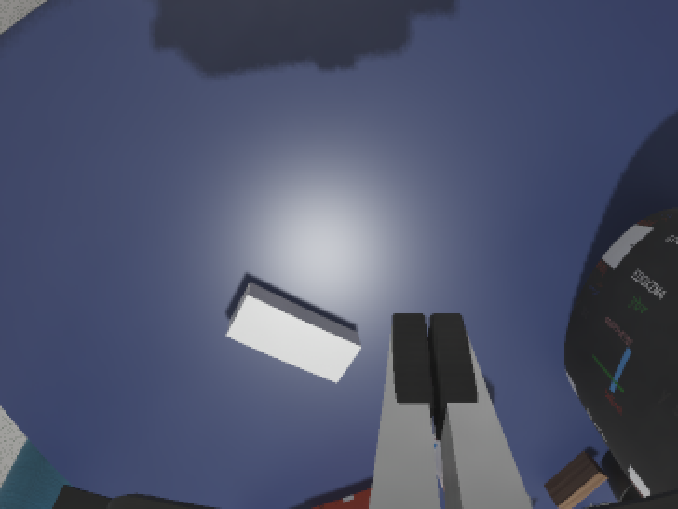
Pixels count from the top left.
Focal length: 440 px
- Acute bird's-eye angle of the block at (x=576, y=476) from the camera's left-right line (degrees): 49
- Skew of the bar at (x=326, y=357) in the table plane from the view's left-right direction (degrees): 31
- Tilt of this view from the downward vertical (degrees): 22
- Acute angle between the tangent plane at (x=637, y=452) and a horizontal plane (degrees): 88
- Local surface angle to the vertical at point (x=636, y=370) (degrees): 4
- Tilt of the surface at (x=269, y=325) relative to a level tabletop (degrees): 0
